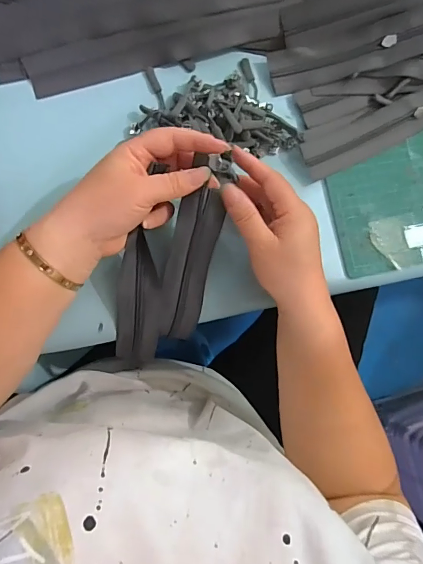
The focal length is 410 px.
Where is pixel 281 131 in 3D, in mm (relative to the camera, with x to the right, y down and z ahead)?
(69, -148, 400)

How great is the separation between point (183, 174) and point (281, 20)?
0.205m

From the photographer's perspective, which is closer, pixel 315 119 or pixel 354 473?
pixel 354 473

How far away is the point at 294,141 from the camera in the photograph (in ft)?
1.318

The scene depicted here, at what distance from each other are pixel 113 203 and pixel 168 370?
245mm

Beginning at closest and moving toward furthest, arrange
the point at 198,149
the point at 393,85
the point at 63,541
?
the point at 63,541
the point at 198,149
the point at 393,85

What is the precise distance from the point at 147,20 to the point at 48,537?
40.9 cm

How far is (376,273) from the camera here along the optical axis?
0.407 m

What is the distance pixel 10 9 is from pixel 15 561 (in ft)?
1.363

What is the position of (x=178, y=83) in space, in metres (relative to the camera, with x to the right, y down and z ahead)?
(-0.032, -0.194, 0.397)

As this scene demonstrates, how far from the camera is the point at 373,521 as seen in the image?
31.4 centimetres

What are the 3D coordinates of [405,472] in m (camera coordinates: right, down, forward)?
(0.450, 0.443, 0.944)

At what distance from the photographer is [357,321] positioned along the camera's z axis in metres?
0.581

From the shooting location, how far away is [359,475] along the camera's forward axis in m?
0.343

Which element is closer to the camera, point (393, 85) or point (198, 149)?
point (198, 149)

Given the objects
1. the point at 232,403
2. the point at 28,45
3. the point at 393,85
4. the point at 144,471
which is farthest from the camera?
the point at 232,403

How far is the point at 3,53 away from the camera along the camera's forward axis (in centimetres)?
37.0

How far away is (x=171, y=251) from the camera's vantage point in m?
0.354

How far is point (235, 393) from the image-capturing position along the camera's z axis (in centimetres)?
49.0

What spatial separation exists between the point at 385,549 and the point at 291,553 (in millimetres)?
99

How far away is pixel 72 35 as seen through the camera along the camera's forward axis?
374 mm

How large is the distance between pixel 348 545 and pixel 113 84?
421 millimetres
